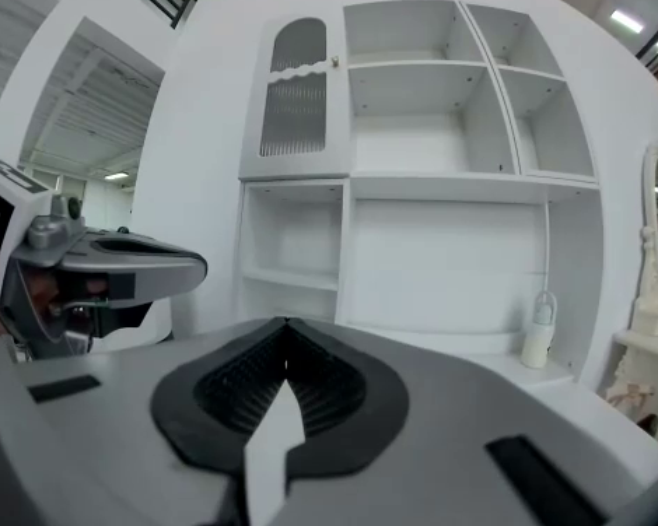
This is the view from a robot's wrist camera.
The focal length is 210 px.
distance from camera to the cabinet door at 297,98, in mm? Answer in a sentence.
The camera sees the cabinet door at 297,98 at a depth of 452 mm.
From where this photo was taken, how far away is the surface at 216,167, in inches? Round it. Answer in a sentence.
The camera is separated from the surface at 216,167 by 32 in.
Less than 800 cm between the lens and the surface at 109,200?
yes
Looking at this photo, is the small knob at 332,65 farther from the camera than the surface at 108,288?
yes
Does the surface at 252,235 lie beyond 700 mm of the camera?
no
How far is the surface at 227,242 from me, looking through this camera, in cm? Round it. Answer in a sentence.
The camera is separated from the surface at 227,242 by 81 cm.
